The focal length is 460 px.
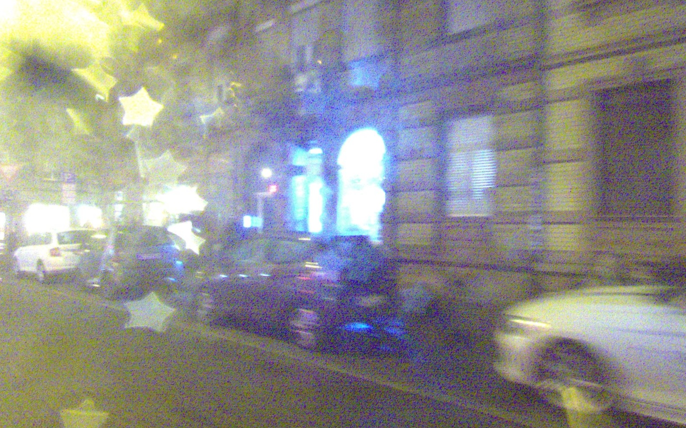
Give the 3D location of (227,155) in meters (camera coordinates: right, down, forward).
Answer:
(-3.69, -1.81, 14.94)

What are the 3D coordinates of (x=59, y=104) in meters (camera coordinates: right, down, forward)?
(-24.14, -9.06, 40.19)

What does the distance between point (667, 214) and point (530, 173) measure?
2229mm

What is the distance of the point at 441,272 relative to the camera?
31.5 feet

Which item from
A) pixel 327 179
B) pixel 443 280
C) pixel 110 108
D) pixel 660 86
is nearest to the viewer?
pixel 660 86

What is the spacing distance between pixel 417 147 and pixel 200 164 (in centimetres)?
882

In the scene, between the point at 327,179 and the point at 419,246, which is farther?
the point at 327,179

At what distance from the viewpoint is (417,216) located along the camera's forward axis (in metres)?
10.1

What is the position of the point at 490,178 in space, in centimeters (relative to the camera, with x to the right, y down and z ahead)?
(298, -69, 929)

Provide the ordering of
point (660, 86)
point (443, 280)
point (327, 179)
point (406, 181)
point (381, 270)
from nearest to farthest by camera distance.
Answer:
point (381, 270)
point (660, 86)
point (443, 280)
point (406, 181)
point (327, 179)

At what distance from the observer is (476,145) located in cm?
949

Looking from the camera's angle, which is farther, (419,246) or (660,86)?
(419,246)

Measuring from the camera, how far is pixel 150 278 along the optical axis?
33.0ft

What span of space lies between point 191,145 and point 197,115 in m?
1.04

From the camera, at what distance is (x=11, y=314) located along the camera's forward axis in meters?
8.07

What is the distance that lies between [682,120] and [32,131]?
145 ft

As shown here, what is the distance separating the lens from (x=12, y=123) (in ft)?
124

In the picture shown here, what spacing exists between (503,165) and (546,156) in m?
0.82

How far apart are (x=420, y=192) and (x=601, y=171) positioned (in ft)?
11.8

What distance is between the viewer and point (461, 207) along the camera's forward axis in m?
9.67

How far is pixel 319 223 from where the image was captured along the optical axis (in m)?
11.9

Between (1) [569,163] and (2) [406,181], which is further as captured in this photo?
(2) [406,181]

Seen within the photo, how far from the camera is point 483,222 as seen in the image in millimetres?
9164
